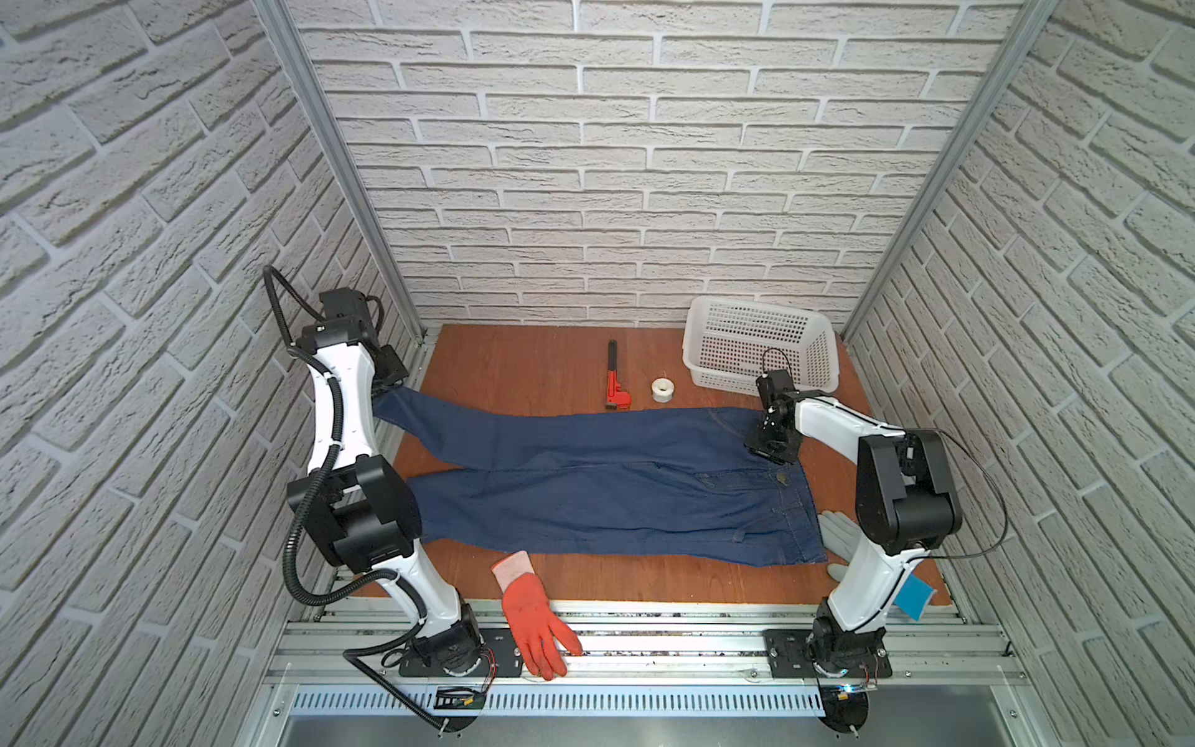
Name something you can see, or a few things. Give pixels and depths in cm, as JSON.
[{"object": "white tape roll", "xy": [663, 390], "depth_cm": 110.0}]
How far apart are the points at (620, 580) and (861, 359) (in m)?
0.90
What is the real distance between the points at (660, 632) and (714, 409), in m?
0.50
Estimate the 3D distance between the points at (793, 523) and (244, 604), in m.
0.94
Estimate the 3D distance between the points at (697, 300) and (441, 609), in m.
0.90
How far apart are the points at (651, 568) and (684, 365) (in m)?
0.44
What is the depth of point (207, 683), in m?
0.62
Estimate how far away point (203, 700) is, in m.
0.61
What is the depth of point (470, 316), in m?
1.25
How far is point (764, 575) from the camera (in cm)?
84.7
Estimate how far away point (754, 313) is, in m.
1.19
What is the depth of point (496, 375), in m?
1.15
